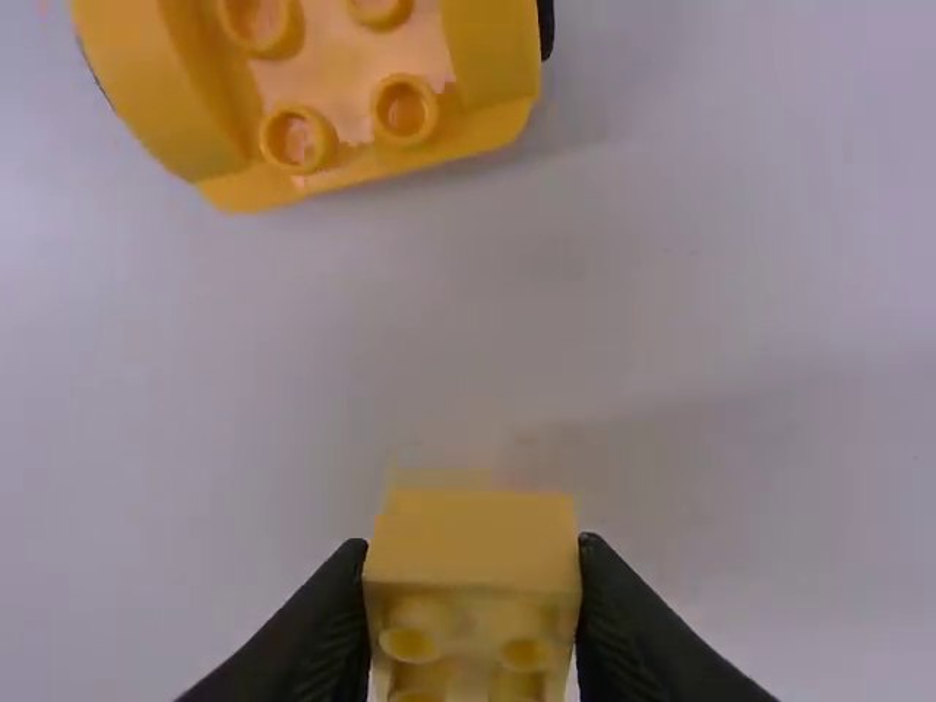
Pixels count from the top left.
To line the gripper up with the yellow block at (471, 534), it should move 0mm left and 9mm up.
